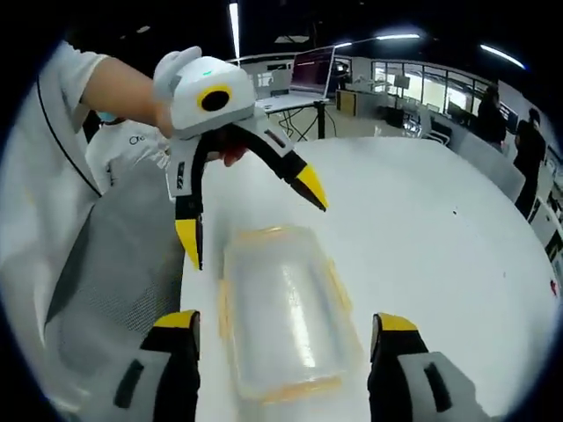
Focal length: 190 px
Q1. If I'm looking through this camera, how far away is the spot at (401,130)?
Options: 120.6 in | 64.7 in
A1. 120.6 in

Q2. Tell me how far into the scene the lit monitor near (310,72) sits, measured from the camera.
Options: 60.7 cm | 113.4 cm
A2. 60.7 cm

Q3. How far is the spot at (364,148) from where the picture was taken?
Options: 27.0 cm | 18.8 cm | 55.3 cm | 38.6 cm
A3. 55.3 cm

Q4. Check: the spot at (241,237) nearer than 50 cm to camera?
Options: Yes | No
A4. Yes

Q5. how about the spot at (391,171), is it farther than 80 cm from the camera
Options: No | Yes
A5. No

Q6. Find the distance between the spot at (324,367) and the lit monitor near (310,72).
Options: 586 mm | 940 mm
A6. 940 mm

